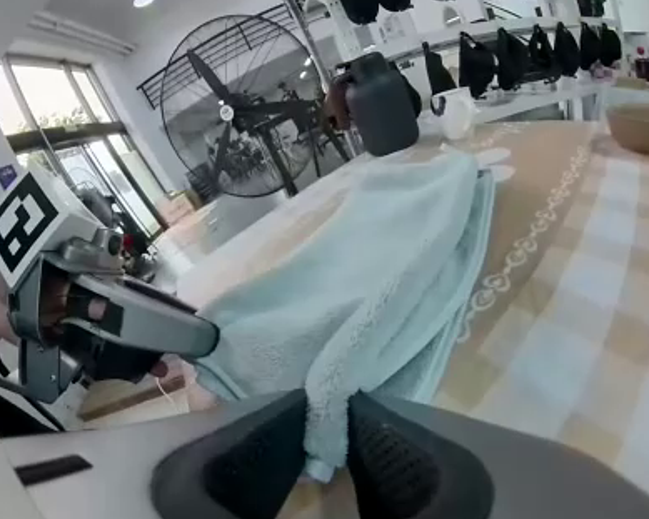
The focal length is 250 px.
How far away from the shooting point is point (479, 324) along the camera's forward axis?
141mm

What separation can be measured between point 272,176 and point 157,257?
3.421 m

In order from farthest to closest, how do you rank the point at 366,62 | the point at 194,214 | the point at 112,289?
the point at 194,214
the point at 366,62
the point at 112,289

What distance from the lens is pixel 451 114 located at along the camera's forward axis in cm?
41.6

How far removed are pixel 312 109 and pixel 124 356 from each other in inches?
40.62

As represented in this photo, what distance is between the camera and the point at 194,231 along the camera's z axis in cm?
362.5

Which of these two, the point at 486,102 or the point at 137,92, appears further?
the point at 137,92

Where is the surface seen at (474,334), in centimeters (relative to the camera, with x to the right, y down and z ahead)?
(9.3, 4.6, 13.8)

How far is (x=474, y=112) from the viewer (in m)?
0.387

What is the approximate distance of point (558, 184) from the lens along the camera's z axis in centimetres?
21.3

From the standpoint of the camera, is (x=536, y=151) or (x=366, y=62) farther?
(x=366, y=62)

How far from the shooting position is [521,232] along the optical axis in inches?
7.32

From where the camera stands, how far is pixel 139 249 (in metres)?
3.785

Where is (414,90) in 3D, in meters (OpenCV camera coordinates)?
(0.324, -0.615, 0.788)

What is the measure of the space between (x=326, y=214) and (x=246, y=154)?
888 millimetres

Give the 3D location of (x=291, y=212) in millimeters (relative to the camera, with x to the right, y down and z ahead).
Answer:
(-66, -92, 489)

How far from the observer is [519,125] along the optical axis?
0.389 meters

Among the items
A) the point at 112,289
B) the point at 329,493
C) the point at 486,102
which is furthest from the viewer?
the point at 486,102

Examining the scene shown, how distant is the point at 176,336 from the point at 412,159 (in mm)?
480

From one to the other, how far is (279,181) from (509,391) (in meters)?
1.204

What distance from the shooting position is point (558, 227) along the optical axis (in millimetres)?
171

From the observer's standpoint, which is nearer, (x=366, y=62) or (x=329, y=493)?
(x=329, y=493)

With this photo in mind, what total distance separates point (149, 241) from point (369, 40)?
4980 millimetres
